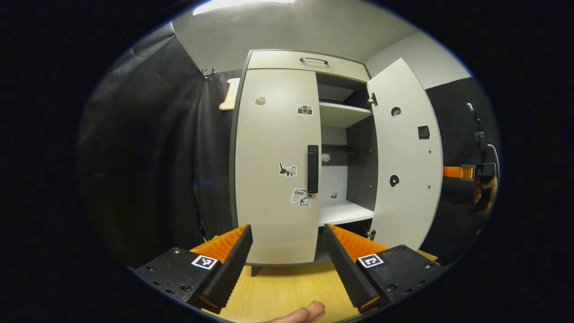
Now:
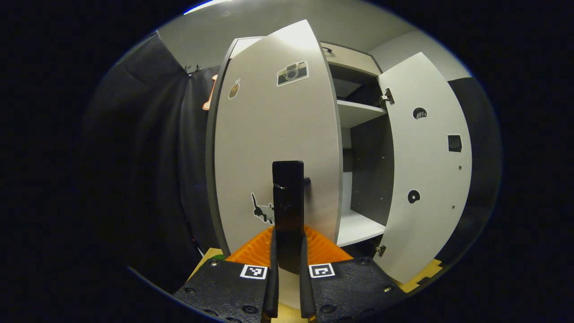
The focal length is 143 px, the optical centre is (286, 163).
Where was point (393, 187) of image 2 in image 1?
[378, 175]
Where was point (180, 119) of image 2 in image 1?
[198, 117]
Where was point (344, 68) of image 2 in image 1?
[339, 77]
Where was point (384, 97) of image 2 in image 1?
[370, 100]
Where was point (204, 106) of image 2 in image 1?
[221, 107]
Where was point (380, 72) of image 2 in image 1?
[369, 78]
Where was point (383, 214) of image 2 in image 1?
[372, 200]
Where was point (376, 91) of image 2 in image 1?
[365, 95]
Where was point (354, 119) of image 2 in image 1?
[349, 120]
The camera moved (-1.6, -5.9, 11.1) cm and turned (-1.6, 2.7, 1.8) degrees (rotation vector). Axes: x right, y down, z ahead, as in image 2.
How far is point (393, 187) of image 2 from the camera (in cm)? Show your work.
Match in image 1: (378, 175)
Lens distortion: too large to triangulate
Depth ~ 34.5 cm
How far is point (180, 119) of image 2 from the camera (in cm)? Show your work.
Match in image 1: (198, 117)
Lens distortion: too large to triangulate
Depth ~ 64.0 cm
